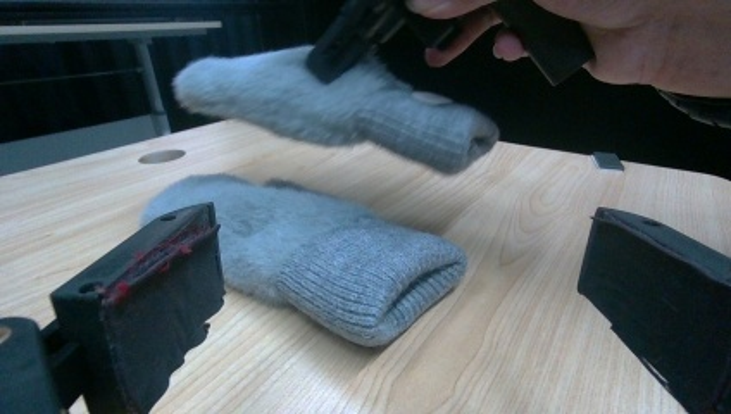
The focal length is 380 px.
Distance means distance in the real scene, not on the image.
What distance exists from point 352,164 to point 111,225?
0.710 ft

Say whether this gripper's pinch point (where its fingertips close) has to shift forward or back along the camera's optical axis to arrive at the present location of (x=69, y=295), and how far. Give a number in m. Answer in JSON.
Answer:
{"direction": "back", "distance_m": 0.056}

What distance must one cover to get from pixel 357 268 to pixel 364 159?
24.6cm

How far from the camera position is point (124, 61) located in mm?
1455

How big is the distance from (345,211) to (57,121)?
1612 millimetres

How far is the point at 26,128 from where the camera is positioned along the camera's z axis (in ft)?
4.23

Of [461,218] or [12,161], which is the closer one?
[461,218]

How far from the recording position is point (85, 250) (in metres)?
0.25

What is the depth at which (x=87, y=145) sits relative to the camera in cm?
140.6

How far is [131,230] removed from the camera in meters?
0.28

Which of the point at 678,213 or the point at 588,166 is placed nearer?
the point at 678,213

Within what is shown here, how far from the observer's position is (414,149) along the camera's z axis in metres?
0.20

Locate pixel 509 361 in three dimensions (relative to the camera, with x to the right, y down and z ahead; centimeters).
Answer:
(6.3, 6.7, 16.3)

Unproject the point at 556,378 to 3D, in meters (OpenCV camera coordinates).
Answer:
(0.079, 0.071, 0.154)

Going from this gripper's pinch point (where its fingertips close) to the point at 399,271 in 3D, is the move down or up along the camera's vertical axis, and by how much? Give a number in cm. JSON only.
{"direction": "down", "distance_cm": 2.1}

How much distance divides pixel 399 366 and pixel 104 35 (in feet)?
4.24

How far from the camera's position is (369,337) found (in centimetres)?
15.6

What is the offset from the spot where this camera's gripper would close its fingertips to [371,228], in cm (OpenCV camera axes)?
(-0.6, 0.4, 8.5)

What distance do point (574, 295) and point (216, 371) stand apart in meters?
0.18

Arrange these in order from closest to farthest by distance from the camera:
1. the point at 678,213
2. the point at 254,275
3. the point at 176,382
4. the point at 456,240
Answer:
the point at 176,382
the point at 254,275
the point at 456,240
the point at 678,213

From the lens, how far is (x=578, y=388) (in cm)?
14.9

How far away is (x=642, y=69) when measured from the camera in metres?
0.17

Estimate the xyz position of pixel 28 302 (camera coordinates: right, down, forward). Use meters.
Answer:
(-0.187, 0.053, 0.206)

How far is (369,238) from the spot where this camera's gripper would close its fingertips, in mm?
75

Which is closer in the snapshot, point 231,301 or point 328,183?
point 231,301

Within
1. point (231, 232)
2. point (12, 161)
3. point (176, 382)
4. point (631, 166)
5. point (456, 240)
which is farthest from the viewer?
point (12, 161)

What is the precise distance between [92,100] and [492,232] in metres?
1.67
